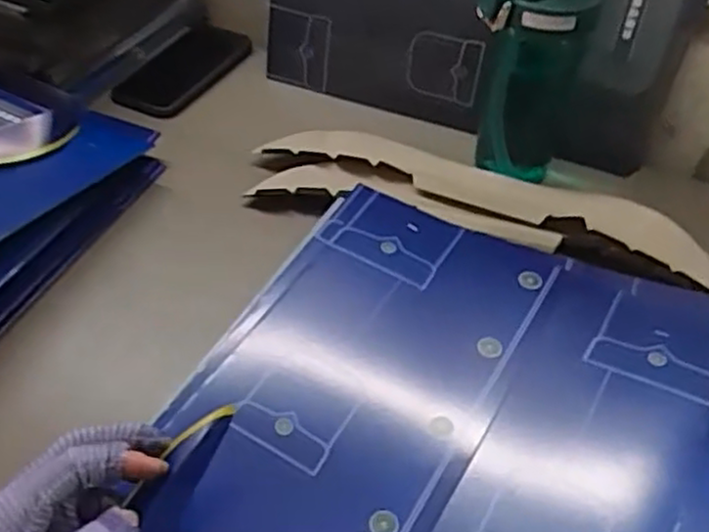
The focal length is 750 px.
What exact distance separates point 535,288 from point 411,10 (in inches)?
12.66

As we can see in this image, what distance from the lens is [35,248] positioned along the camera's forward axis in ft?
1.922

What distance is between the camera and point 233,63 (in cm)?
86.2

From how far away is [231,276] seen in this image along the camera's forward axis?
62.7 cm

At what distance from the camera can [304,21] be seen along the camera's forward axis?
29.63 inches

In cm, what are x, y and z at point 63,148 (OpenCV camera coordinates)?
(-25.6, -10.4, 66.2)

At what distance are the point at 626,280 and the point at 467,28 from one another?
11.36 inches

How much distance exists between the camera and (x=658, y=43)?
65.0 cm

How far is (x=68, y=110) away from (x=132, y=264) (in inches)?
6.86

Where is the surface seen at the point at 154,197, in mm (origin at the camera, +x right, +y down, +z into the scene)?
(-185, -64, 695)

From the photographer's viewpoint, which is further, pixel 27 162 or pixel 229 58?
pixel 229 58

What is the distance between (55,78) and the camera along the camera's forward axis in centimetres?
73.0

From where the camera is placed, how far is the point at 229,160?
28.21 inches

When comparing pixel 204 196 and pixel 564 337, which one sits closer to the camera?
pixel 564 337

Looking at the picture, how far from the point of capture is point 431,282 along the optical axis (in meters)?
0.535

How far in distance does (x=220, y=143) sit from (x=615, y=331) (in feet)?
1.368

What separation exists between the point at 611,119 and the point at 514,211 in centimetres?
15.6

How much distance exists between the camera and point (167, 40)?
86.0 centimetres

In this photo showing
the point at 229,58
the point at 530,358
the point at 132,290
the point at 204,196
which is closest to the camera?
the point at 530,358

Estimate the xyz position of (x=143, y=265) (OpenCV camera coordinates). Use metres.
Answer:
(-0.180, 0.000, 0.643)

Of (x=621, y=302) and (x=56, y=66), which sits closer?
(x=621, y=302)

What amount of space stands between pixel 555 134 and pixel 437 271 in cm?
29.0

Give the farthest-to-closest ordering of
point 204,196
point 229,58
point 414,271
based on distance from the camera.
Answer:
1. point 229,58
2. point 204,196
3. point 414,271
